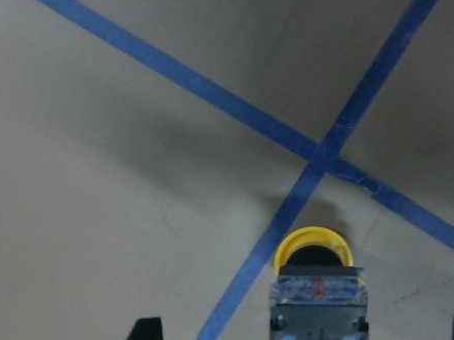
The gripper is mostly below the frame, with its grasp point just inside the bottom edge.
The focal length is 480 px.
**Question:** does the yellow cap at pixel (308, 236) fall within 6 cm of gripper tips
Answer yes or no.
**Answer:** no

